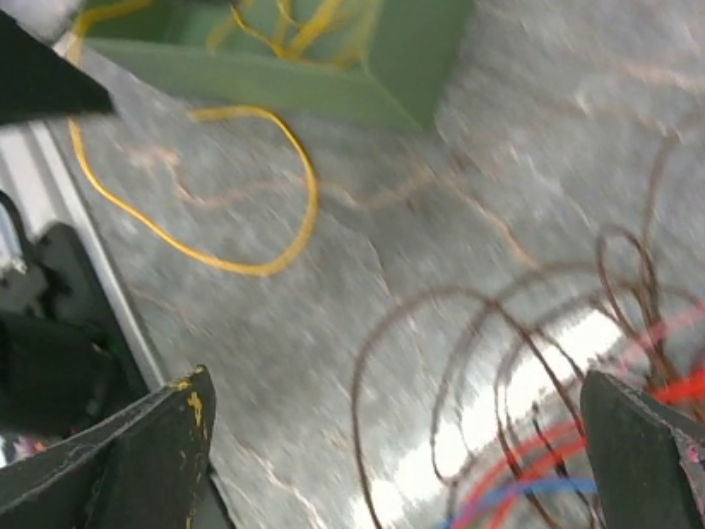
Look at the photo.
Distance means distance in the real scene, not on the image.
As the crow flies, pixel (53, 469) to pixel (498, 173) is 9.4 inches.
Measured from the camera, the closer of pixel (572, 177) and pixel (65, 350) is pixel (572, 177).
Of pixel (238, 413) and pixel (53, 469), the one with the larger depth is pixel (238, 413).
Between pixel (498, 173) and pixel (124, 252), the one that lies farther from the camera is pixel (124, 252).
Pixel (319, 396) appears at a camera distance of 12.3 inches.
